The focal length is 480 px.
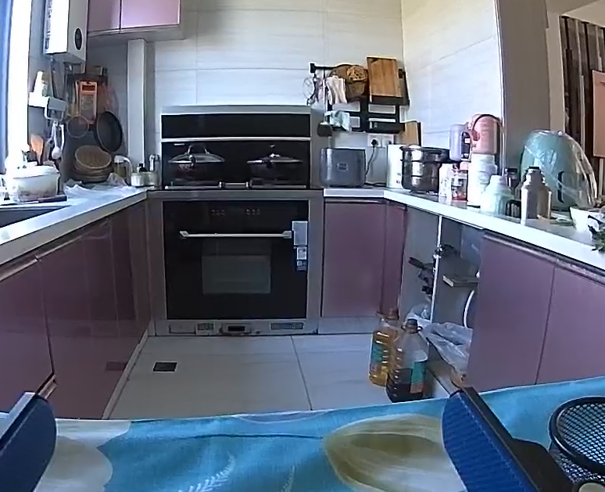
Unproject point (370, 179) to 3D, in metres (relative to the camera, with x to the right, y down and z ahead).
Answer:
(0.426, -0.414, 2.983)

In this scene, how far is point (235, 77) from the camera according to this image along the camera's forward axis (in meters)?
2.812

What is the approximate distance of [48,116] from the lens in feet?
6.972

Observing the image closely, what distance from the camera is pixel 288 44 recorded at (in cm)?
282.3

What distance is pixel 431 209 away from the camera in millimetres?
1834

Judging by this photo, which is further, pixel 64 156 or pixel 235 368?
pixel 64 156

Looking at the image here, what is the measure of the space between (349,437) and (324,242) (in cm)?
214.4

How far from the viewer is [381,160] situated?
2.979 meters

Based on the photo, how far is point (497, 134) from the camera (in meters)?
1.828

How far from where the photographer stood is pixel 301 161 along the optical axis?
269.9 centimetres

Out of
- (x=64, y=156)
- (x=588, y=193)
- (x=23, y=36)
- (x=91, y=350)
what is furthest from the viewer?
(x=64, y=156)

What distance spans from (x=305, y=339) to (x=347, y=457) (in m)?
2.200

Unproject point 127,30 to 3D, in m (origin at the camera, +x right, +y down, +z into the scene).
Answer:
(-0.975, -1.248, 2.440)

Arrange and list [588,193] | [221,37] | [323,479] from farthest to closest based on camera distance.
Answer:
[221,37] > [588,193] > [323,479]

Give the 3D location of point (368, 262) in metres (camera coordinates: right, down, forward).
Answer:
(0.354, 0.086, 2.564)

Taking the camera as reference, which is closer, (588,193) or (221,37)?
(588,193)

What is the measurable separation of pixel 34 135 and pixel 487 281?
2.054 m

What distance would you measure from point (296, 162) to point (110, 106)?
1.190 m

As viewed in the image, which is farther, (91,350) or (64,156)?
(64,156)

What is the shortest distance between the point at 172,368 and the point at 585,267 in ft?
5.785

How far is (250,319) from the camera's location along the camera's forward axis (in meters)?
2.529

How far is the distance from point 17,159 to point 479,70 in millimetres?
2193

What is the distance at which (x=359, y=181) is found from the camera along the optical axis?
102.66 inches
